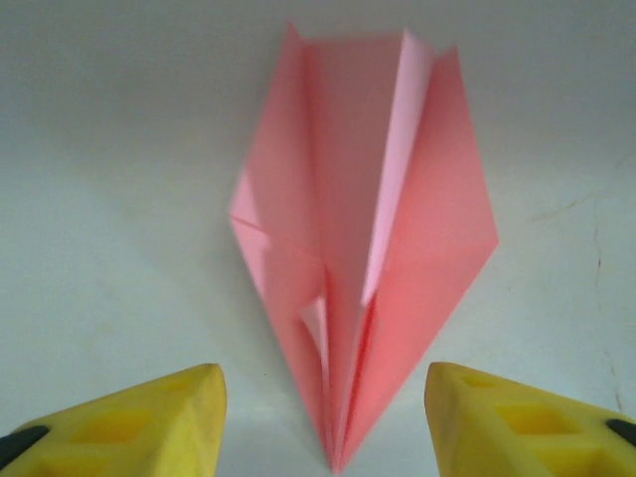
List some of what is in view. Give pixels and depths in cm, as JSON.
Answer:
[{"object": "paper plane", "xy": [368, 248], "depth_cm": 16.2}]

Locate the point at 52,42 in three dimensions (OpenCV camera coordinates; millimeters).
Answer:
(-122, -90, 178)

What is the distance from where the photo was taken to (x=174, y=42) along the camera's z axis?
182 mm

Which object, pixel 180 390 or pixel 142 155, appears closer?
pixel 180 390

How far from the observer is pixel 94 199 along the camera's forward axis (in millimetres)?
181

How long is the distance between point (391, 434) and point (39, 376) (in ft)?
0.56

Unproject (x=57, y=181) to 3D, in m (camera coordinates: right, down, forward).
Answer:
(-0.121, -0.026, 0.179)

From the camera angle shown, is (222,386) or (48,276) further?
(48,276)

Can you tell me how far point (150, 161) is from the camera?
18.3cm

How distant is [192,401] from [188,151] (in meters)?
0.14

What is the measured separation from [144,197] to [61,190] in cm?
3.8

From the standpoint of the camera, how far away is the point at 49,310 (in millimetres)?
180

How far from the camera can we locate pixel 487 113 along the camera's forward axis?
0.642 ft

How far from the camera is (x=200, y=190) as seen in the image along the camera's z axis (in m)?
0.18

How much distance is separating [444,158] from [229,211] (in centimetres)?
10.9

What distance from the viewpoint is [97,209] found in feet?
0.59

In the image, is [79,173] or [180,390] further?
[79,173]

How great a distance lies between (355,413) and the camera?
18.7cm
